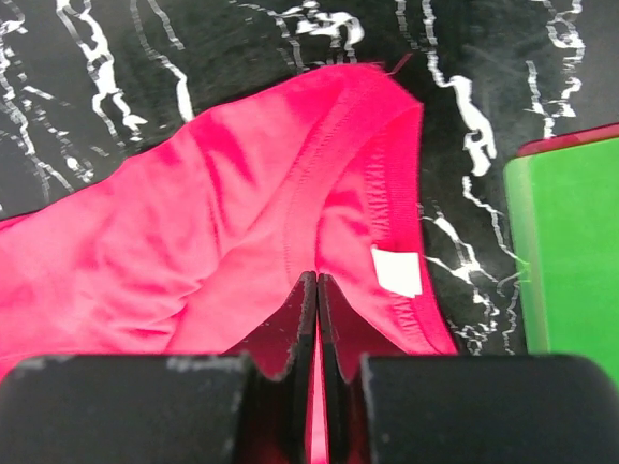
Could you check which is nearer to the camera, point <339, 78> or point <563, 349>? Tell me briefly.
Point <339, 78>, by the look of it.
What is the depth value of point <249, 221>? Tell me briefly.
237mm.
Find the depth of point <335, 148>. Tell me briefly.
It's 216mm away.
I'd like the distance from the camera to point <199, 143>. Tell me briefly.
Around 223mm.
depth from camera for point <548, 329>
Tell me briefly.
It's roughly 245mm from the lens.
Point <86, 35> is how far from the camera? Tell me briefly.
Looks like 232mm.
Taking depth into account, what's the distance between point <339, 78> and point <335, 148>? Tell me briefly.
About 34mm apart.
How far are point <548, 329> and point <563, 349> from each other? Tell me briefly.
approx 17mm
